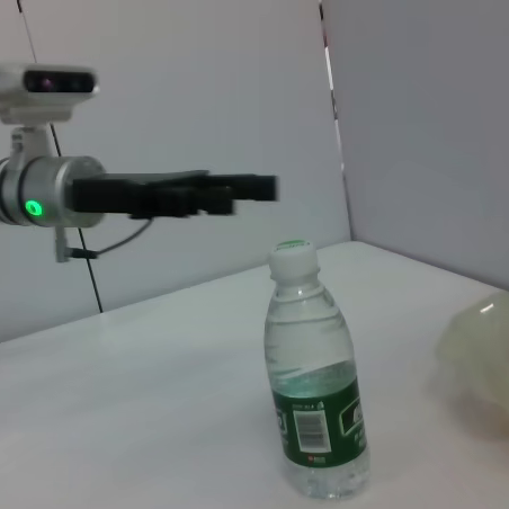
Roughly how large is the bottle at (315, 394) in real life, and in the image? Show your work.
True size ≈ 17.8 cm
Edges: (292, 241), (331, 497)
Size in the image = sqrt((331 - 292)^2 + (497 - 241)^2) = 259 px
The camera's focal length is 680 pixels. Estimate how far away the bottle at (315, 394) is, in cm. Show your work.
Distance from the camera = focal length * true size / size in the image = 680 * 17.8 / 259 = 46.7 cm
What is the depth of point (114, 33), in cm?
88.1
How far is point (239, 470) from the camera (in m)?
0.528
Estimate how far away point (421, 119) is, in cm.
81.9
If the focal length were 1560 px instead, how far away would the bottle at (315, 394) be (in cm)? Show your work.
Distance from the camera = focal length * true size / size in the image = 1560 * 17.8 / 259 = 107.2 cm
